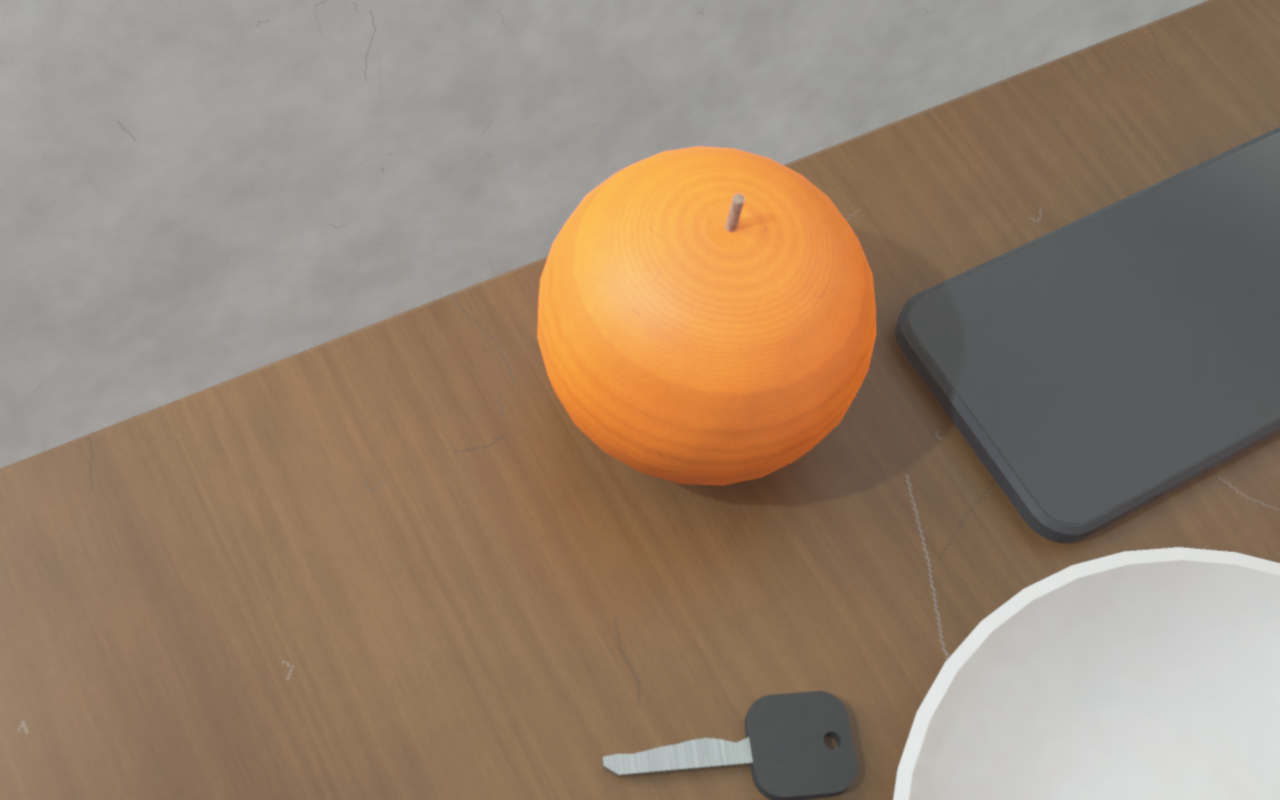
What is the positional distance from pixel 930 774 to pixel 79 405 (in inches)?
22.89

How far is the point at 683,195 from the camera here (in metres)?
0.336

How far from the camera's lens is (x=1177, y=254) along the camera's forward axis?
1.377ft

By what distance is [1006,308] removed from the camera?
0.405 metres

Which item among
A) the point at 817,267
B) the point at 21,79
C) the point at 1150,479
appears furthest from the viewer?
the point at 21,79

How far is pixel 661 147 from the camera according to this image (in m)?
0.868

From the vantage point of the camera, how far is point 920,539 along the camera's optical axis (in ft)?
1.248

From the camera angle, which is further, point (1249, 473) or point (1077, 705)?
point (1249, 473)

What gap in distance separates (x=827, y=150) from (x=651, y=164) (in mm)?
101

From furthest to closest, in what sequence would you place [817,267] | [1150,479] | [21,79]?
[21,79], [1150,479], [817,267]

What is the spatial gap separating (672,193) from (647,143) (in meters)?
0.529

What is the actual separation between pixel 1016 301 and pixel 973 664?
111mm

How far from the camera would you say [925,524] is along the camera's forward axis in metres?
0.382

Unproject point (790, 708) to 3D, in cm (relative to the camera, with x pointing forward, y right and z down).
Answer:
(35.2, 3.3, 6.8)

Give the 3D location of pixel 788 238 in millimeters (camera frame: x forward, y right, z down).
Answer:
(333, 31, -34)

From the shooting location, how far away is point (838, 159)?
1.421 ft

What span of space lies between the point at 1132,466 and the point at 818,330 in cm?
10.4

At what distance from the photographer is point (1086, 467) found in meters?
0.385

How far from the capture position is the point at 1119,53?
463mm

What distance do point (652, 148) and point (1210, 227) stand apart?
18.53 inches

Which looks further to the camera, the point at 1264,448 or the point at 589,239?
the point at 1264,448

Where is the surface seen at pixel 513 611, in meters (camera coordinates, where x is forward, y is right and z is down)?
(0.360, -0.029, 0.048)

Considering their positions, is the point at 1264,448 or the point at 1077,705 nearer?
the point at 1077,705
